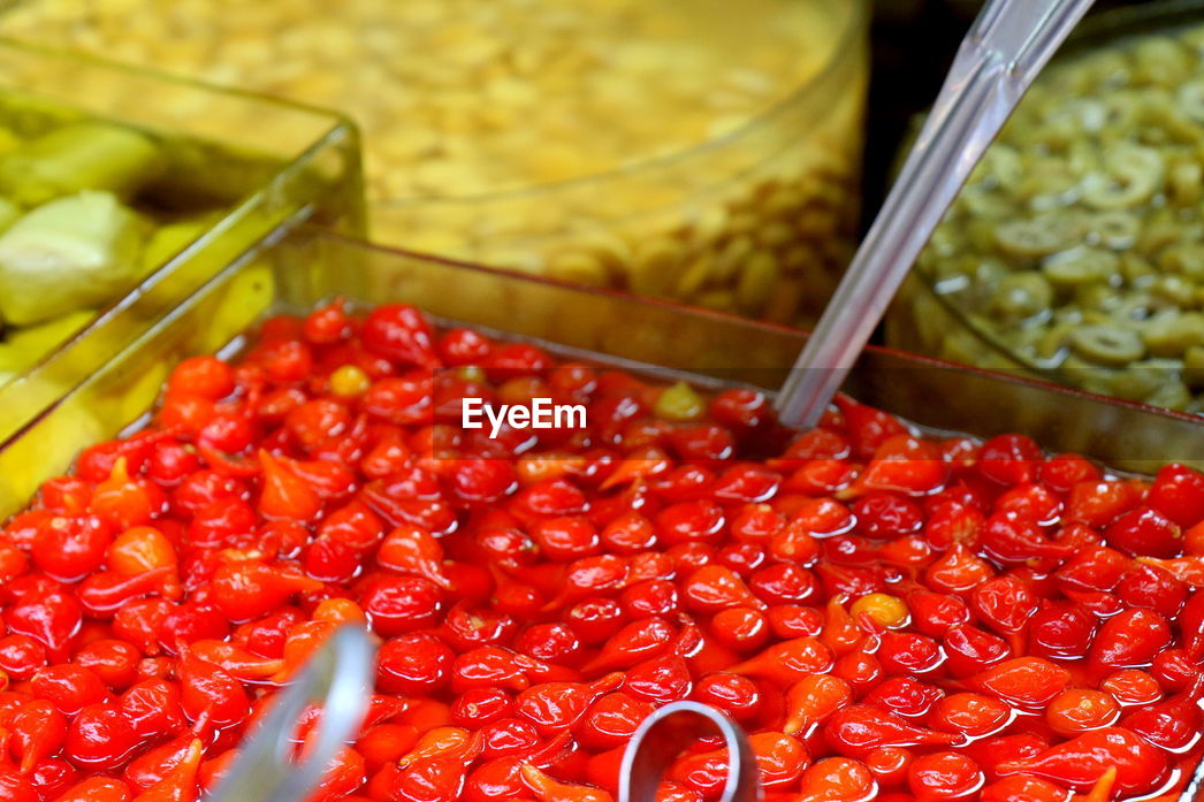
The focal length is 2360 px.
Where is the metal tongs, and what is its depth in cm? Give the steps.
Position in the image: (669, 748)
Edges: (623, 764), (754, 764)
Span in pixels = 754 - 623 = 131 px
Actual span: about 2.6 cm
Distance = focal length * actual span / span in pixels = 2360 * 2.6 / 131 = 46.8 cm
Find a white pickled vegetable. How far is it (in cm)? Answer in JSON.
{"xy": [62, 258], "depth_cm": 71.1}
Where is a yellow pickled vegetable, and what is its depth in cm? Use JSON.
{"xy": [78, 163], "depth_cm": 75.8}
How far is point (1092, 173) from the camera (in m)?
0.86
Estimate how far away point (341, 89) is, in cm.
88.4
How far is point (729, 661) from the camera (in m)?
0.59
